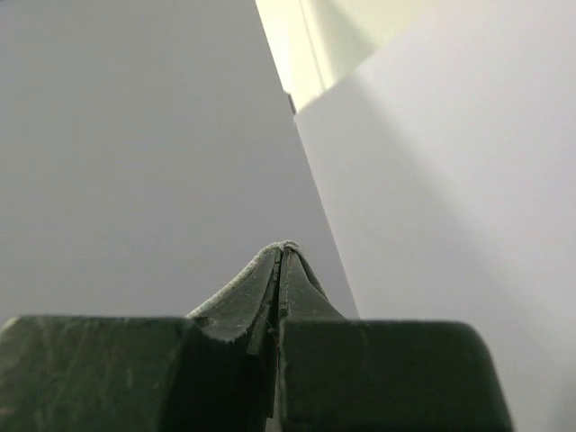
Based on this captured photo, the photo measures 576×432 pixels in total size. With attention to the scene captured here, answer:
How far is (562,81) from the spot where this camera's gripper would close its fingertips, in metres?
0.306

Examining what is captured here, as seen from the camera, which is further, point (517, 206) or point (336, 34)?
point (336, 34)

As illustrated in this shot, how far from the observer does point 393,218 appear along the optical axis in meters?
0.552

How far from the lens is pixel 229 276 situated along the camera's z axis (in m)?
0.714

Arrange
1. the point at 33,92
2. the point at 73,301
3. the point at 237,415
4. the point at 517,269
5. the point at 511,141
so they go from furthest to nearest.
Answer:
the point at 73,301 > the point at 33,92 > the point at 517,269 > the point at 511,141 > the point at 237,415

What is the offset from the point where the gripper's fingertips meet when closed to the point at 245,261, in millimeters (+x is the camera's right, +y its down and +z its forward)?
(-96, 78, 571)

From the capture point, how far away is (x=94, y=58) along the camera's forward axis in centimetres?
61.7

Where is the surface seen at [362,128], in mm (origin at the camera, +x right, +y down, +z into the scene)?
(107, -136, 562)

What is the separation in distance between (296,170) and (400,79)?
0.324m

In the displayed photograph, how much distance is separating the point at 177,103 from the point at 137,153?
11.9cm

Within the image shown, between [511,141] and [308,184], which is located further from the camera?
[308,184]

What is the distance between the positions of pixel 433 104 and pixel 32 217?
2.193 ft

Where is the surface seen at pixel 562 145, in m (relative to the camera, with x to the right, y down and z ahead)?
(0.237, -0.061, 0.311)

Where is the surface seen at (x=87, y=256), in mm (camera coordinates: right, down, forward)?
(-379, 77, 641)

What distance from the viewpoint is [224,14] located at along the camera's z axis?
676 millimetres

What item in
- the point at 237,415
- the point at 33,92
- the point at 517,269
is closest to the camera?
the point at 237,415

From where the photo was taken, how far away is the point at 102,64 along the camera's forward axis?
24.44 inches

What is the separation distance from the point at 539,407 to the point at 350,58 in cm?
55.2

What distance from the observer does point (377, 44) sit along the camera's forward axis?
51.5 cm

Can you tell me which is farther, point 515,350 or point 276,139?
point 276,139

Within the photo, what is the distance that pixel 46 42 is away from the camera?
1.952 ft

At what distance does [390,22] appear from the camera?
1.570 feet

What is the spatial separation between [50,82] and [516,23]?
683 millimetres

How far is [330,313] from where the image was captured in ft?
0.270

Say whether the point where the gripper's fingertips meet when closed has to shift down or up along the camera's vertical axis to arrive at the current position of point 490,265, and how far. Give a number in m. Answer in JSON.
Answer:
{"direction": "down", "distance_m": 0.042}

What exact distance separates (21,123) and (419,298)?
715mm

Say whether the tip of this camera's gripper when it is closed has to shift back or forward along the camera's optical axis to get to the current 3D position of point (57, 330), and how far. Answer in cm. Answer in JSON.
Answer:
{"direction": "back", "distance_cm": 11.6}
